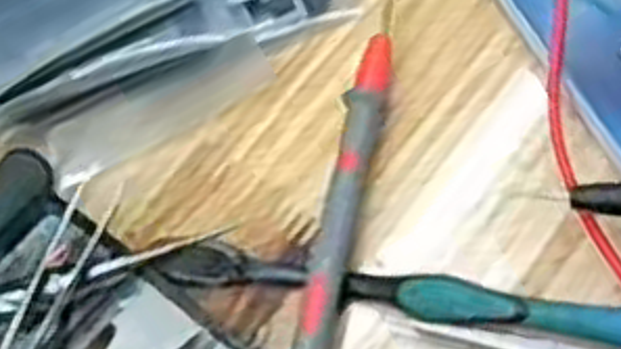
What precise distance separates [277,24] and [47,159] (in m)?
0.08

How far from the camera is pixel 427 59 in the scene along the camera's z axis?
0.41 m

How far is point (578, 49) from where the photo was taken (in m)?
0.39

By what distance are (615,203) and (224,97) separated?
13.0 cm

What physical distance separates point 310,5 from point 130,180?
0.263 feet

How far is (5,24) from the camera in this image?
39.1 cm

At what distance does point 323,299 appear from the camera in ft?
1.25

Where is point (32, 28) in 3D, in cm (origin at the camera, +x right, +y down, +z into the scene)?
(-7.9, -4.2, 38.8)

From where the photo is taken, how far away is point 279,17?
0.43 m

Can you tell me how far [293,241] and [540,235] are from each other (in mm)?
74

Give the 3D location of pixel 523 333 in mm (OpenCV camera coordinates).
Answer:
(60, 45, 370)

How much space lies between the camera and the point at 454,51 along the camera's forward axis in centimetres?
41.4

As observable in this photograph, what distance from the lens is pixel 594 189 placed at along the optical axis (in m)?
0.36

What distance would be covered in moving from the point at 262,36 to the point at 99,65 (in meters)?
0.06

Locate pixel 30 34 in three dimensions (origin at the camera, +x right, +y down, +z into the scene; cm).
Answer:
(-8.0, -4.0, 38.7)

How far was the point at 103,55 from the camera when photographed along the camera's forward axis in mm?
388

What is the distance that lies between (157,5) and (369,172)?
0.08 metres

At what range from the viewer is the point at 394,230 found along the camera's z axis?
39.2cm
